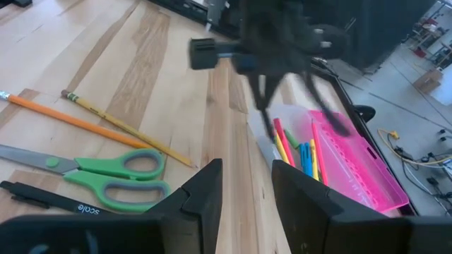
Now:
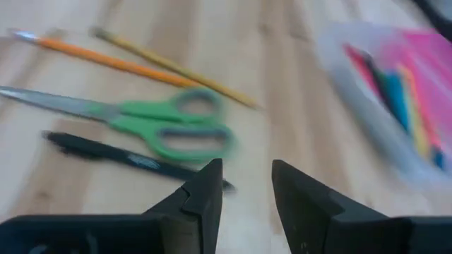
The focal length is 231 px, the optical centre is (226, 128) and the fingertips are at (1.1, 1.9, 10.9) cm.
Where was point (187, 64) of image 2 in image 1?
[139, 127]
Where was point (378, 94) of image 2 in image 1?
[292, 160]
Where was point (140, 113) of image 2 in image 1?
[92, 168]
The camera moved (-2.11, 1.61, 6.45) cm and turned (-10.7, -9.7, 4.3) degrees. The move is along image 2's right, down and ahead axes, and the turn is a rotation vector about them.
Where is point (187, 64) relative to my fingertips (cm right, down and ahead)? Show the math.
Match in image 1: (139, 127)
Lens distortion: small
Without the rotation = (139, 127) rotated by (10.7, 9.7, -4.3) degrees = (179, 89)
Parallax in y = 89 − 64 = 25 px
Pixels from centre = 89 − 128 = -39 px
Depth = (focal length × move down − pixels from centre × move ahead) / parallax = (231 × 1.61 − (-39) × 6.45) / 25 = (371.91 − (-251.55)) / 25 = 623.46 / 25 = 24.9 cm
Right of the camera = (x − centre x) × depth / focal length = (187 − 226) × 24.9 / 231 = -4.2 cm
Down from the camera = (y − centre y) × depth / focal length = (64 − 128) × 24.9 / 231 = -6.9 cm
Offset = (right, down, depth) − fingertips = (-4.2, -6.9, 24.9) − (1.1, 1.9, 10.9) = (-5.3, -8.8, 14.0) cm
Is that point where the fingertips would close? no
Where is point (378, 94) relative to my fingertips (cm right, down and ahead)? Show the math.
Match in image 1: (292, 160)
Lens distortion: small
Without the rotation = (292, 160) rotated by (10.7, 9.7, -4.3) degrees = (337, 110)
Parallax in x = 337 − 378 = -41 px
Pixels from centre = 337 − 226 = 111 px
Depth = (focal length × move right − pixels from centre × move ahead) / parallax = (231 × (-2.11) − 111 × 6.45) / (-41) = (-487.41 − 715.95) / (-41) = -1203.36 / (-41) = 29.4 cm
Right of the camera ≈ 19.7 cm
Down from the camera ≈ -4.3 cm
Offset = (right, down, depth) − fingertips = (19.7, -4.3, 29.4) − (1.1, 1.9, 10.9) = (18.6, -6.2, 18.5) cm
Is that point where the fingertips would close? no
